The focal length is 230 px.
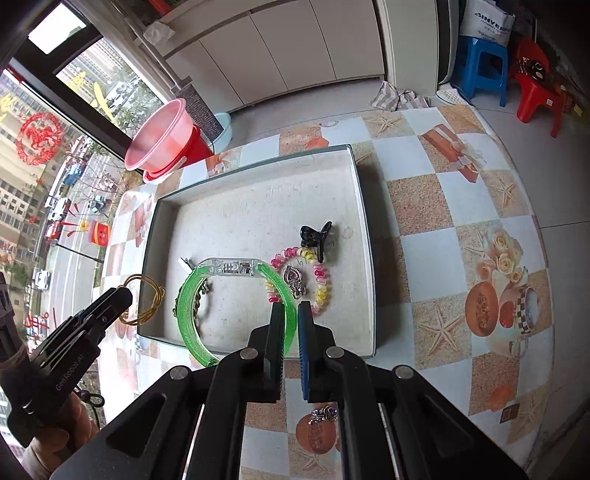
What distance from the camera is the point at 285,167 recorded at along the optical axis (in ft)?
0.849

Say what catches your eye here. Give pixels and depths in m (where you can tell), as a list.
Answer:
- green bangle (187, 314)
- silver pendant (292, 280)
- small silver charm (325, 413): 0.175 m

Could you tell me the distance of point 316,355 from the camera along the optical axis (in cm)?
7.7

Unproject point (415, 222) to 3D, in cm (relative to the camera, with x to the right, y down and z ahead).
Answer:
(13.0, -3.1, 20.7)

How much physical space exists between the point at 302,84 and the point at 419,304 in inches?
52.62

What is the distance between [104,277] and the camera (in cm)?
35.0

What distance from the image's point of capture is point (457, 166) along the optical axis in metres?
0.200

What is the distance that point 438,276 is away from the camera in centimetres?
18.4

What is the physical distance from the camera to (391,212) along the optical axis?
0.720 feet

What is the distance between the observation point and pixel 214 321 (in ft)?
0.810

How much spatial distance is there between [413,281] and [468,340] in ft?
0.284

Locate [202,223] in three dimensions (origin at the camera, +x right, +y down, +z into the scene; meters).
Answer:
(-0.121, -0.040, 0.299)

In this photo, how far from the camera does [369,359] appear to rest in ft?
0.606

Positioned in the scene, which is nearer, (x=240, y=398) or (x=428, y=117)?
(x=240, y=398)

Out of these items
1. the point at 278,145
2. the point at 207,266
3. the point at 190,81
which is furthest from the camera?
the point at 190,81

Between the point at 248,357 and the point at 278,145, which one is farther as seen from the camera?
the point at 278,145

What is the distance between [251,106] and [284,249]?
1.413 m

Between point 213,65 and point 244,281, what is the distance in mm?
1268
